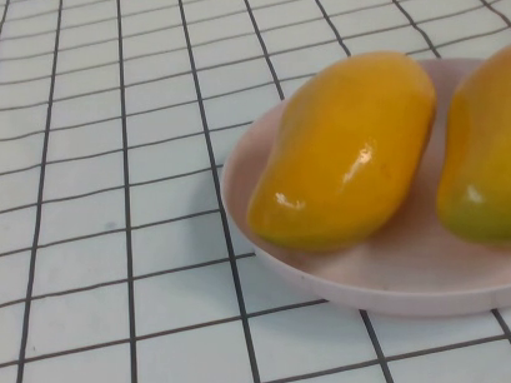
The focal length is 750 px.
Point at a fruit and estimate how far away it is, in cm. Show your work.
Position in the image: (354, 130)
Endpoints: (279, 126), (411, 176)
Apparent size = sqrt((411 - 279)^2 + (176 - 126)^2) = 141 px
Real size ≈ 6.0 cm
Depth = focal length * real size / apparent size = 750 * 6.0 / 141 = 31.9 cm
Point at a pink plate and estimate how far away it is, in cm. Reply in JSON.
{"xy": [415, 268], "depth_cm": 31.6}
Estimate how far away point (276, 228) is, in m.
0.31
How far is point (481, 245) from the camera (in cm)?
31.8
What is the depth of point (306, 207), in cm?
30.0
